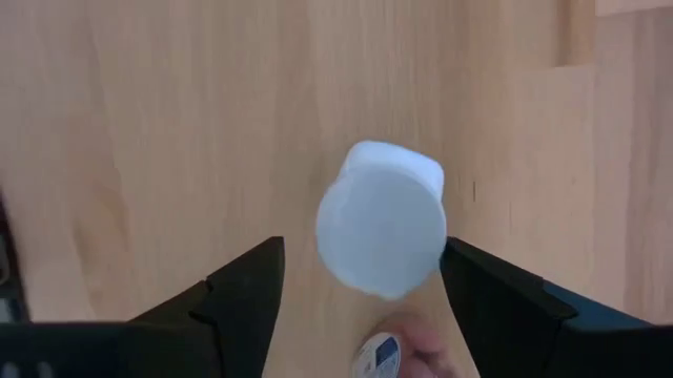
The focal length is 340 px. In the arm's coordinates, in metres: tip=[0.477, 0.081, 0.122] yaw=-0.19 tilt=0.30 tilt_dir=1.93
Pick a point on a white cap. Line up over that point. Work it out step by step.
White cap: at (381, 219)
Going straight down, the gripper lands at: (367, 249)
Gap right in the image ≈ 0.004 m
Gap up in the image ≈ 0.010 m
Image right, in the arm's axes = (cos(yaw), sin(yaw)) = (cos(-0.19), sin(-0.19)) = (0.982, -0.189)
Image up, in the arm's axes = (-sin(yaw), cos(yaw)) = (0.189, 0.982)
Move = gap right · image right + gap up · image up = 0.004 · (0.982, -0.189) + 0.010 · (0.189, 0.982) = (0.006, 0.009) m
Goal = tip + move = (0.477, 0.081) + (0.006, 0.009) = (0.483, 0.090) m
Distance to move = √(0.006² + 0.009²) = 0.011 m
Lined up to begin with (within 0.02 m)? 0.011 < 0.02, so yes
